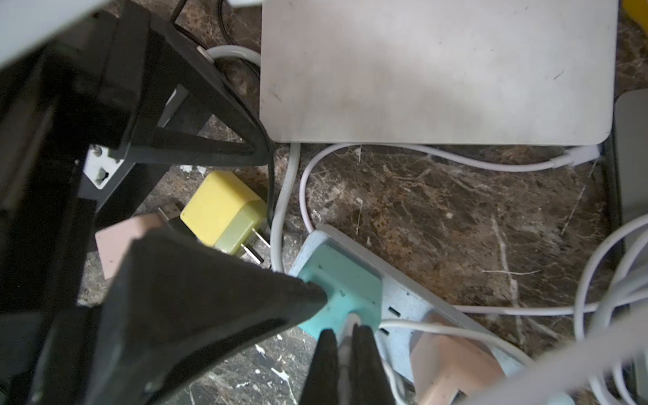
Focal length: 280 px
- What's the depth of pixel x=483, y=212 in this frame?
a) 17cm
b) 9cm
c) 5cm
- a
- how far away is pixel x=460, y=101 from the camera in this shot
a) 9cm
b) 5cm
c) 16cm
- c
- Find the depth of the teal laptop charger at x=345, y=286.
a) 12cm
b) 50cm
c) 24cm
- a
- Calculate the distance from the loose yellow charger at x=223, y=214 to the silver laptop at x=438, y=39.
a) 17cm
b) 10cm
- a
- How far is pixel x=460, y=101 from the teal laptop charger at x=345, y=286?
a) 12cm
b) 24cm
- a
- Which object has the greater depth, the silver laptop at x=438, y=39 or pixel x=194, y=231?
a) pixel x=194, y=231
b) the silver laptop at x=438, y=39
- a
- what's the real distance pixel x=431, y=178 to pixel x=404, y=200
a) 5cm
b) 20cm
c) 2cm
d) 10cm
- c
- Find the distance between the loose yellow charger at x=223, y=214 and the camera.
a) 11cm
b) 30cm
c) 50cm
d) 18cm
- d
